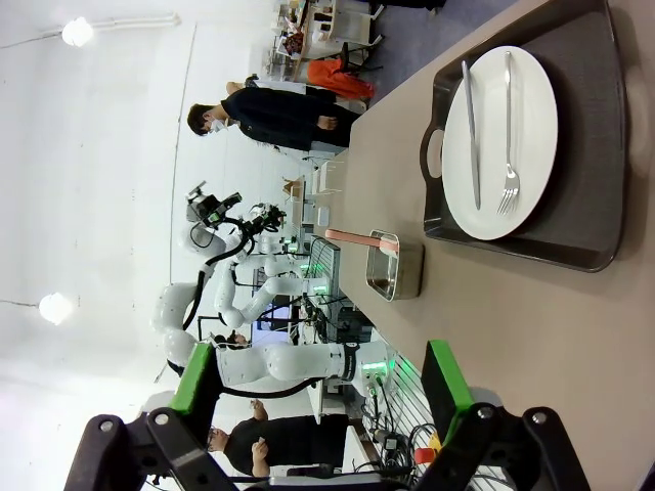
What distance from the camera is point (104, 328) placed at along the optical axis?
13.416 feet

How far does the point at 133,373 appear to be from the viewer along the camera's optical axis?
3929mm

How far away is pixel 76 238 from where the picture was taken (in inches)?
151.74

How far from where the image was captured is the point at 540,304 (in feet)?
1.212

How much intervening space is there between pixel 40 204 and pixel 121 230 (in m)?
1.227

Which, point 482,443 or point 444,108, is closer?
point 482,443

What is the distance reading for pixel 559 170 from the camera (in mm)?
343

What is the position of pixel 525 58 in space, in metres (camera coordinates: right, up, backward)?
(0.237, 0.235, -0.360)

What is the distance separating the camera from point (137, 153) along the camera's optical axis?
394.1 cm

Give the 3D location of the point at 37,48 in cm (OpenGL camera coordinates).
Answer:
(-390.9, 275.0, -328.8)

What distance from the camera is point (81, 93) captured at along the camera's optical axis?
3.624 meters

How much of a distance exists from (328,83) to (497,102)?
3.657 m

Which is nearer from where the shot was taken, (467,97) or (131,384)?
(467,97)

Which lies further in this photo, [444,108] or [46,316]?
[46,316]

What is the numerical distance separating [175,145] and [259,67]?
141.5 centimetres

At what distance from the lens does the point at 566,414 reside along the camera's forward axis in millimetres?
304

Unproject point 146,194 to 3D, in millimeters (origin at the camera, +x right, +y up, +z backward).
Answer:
(-2170, 699, -4036)

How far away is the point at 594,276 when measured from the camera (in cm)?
29.6

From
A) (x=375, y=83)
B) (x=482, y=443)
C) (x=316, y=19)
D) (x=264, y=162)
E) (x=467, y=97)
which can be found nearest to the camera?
(x=482, y=443)

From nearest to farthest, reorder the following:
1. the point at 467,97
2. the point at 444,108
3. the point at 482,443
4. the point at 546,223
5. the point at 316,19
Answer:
the point at 482,443, the point at 546,223, the point at 467,97, the point at 444,108, the point at 316,19

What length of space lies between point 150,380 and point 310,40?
14.140 ft

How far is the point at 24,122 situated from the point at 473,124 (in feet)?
17.393

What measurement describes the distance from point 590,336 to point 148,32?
515.6 cm
